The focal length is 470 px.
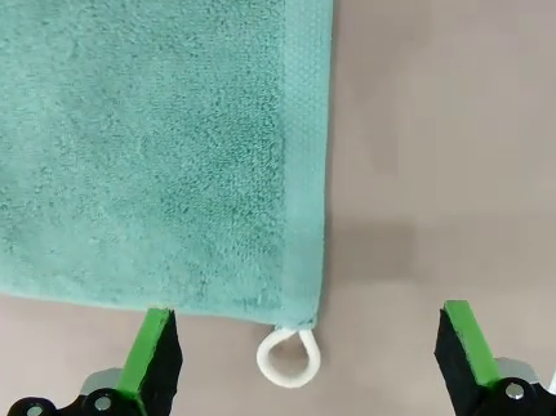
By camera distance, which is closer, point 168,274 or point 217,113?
point 217,113

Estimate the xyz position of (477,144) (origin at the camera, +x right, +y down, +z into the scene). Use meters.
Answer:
(0.075, -0.023, 0.164)

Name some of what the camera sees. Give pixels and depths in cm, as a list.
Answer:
- mint green terry towel [94,77]: 16.8 cm

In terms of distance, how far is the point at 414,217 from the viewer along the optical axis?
0.176 m

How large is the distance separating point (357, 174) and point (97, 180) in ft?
0.342

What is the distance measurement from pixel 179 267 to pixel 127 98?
0.236ft

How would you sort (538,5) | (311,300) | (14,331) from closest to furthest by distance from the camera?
(538,5), (311,300), (14,331)

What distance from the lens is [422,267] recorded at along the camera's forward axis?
18.3cm

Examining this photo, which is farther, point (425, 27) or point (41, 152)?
point (41, 152)

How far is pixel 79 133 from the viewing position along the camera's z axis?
0.176 meters

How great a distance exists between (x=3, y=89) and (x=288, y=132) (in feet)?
0.406

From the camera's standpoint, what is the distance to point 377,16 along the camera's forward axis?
15.1cm

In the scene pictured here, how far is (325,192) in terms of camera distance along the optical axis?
0.577 feet

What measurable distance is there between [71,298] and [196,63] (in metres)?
0.124

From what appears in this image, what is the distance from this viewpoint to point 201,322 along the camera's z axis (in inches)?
7.95

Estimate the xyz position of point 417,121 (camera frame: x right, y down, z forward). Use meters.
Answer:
(0.050, -0.031, 0.163)

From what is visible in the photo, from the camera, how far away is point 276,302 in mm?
195

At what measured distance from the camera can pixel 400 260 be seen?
18.3 centimetres
